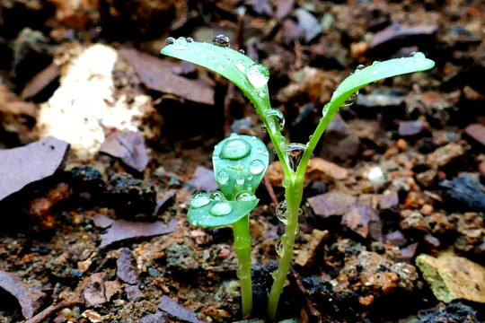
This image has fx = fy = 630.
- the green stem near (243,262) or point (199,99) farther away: point (199,99)
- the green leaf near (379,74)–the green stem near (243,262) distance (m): 0.025
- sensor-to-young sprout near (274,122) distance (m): 0.069
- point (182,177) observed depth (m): 0.094
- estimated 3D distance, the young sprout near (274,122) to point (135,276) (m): 0.026
